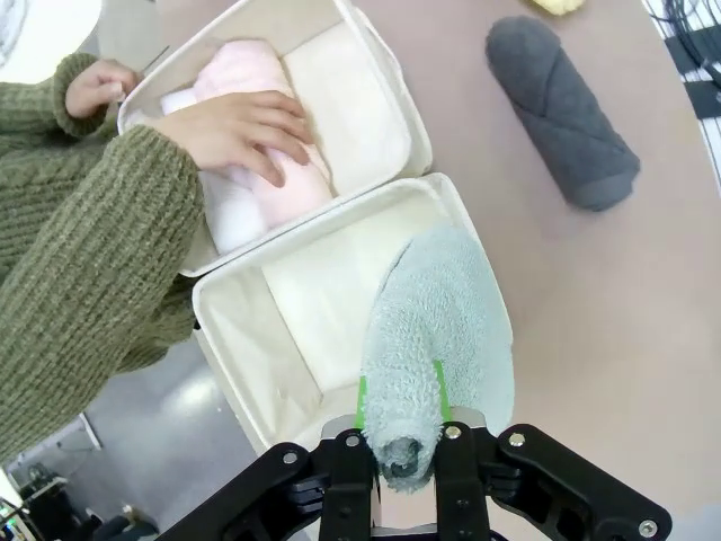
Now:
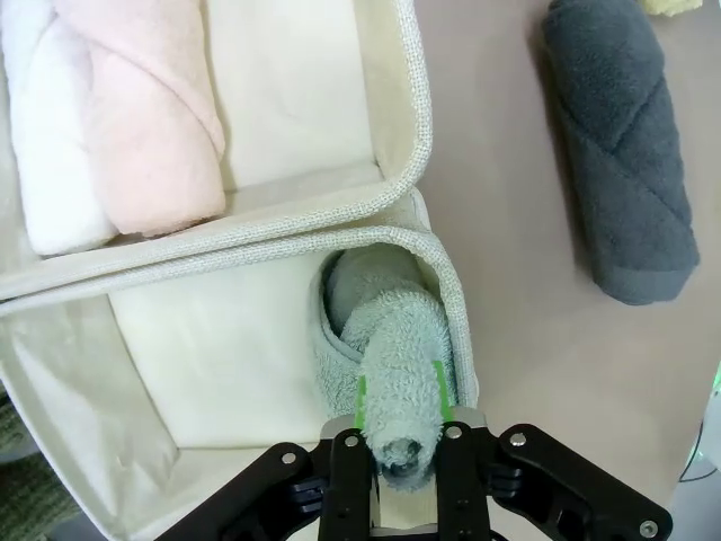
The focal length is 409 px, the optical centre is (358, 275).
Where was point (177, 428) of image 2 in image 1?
[318, 373]
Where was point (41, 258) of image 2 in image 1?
[223, 257]
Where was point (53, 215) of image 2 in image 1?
[231, 229]
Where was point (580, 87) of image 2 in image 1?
[512, 85]
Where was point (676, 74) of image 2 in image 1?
[601, 46]
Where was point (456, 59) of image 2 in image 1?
[447, 92]
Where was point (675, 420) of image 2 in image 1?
[709, 317]
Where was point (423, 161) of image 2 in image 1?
[409, 148]
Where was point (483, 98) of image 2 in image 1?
[470, 111]
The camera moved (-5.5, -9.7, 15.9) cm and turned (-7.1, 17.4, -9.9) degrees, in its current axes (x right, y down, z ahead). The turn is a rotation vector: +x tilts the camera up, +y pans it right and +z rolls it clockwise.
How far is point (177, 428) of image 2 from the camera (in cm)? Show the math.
Match in image 1: (318, 373)
Lens distortion: too large to triangulate
Estimated depth ≈ 34.4 cm
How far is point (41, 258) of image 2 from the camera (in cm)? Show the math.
Match in image 1: (223, 257)
Lens distortion: too large to triangulate
Estimated depth ≈ 21.9 cm
